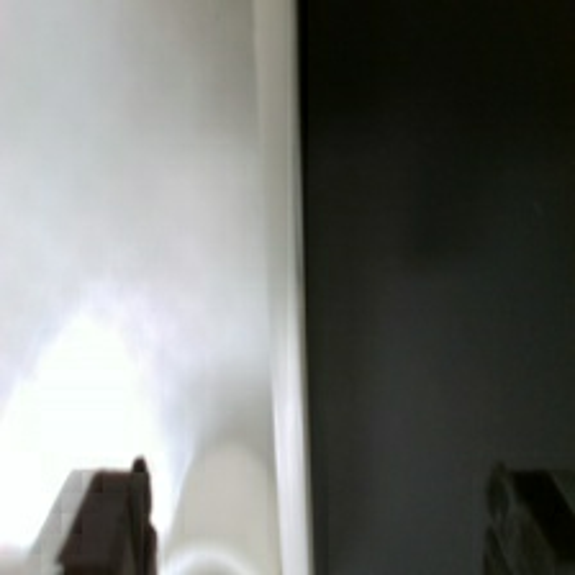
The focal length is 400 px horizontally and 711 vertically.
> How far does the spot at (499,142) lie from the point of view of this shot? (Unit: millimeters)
103
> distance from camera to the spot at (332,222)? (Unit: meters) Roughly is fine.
0.11
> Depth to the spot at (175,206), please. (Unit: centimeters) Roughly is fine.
10
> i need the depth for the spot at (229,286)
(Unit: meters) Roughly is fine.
0.11
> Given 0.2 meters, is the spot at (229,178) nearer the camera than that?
yes
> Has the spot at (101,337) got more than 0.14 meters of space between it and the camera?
no
